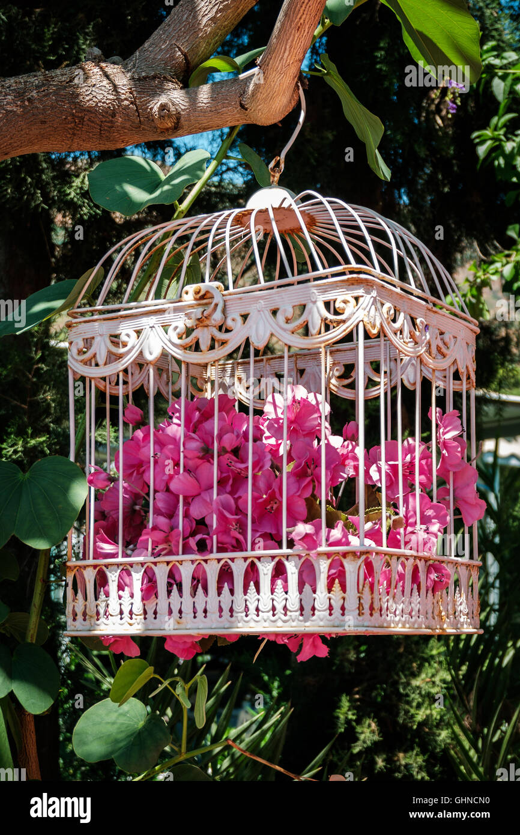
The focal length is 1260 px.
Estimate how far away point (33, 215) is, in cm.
135.4
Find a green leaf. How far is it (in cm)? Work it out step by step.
Pixel: (358, 118)
Opposite edges: (323, 54), (390, 176)
Span in the image = √((390 - 323)² + (176 - 54)²) = 139 px
Real span ≈ 10.7 cm
Depth = focal length × real span / span in the image = 1260 × 10.7 / 139 = 97.0 cm
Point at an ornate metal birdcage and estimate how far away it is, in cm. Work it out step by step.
Pixel: (274, 430)
Opposite edges: (263, 634), (287, 193)
Span in the image = √((287 - 263)² + (634 - 193)²) = 442 px
Real span ≈ 29.9 cm
Depth = focal length × real span / span in the image = 1260 × 29.9 / 442 = 85.2 cm
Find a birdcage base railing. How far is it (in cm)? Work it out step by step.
Pixel: (274, 595)
Opposite edges: (66, 595), (477, 592)
Span in the image = √((477 - 66)² + (595 - 592)²) = 411 px
Real span ≈ 26.1 cm
Depth = focal length × real span / span in the image = 1260 × 26.1 / 411 = 80.0 cm
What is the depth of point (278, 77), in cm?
85.9
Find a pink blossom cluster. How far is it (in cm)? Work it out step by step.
Pixel: (224, 496)
Opposite edges: (94, 509), (475, 483)
Span in the image = √((475 - 94)² + (509 - 483)²) = 382 px
Real span ≈ 25.6 cm
Depth = focal length × real span / span in the image = 1260 × 25.6 / 382 = 84.4 cm
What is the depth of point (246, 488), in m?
0.835
